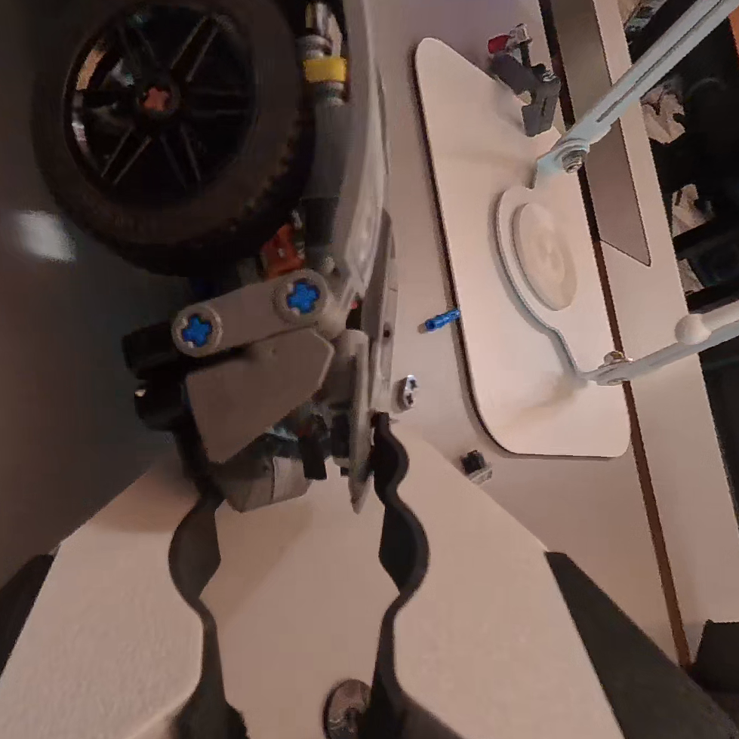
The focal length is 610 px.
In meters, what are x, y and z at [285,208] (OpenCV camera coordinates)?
(-0.015, -0.026, 0.111)

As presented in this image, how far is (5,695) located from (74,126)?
8.4 cm

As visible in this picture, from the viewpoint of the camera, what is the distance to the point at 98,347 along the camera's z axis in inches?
6.64

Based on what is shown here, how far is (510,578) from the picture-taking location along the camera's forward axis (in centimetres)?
8.7

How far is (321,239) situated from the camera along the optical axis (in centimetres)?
11.3

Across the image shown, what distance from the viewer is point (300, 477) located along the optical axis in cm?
12.1

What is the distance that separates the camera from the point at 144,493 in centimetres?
10.0

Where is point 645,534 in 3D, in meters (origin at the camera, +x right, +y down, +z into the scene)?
(0.172, 0.108, 0.393)

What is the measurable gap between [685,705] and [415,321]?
224mm

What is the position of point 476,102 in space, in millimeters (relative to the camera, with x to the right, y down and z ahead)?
(56, -143, 385)

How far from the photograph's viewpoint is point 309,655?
18.3cm

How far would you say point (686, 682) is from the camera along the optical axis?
72 millimetres

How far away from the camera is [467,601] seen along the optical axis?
0.269 ft

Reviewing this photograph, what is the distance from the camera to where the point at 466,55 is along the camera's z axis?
0.405 meters
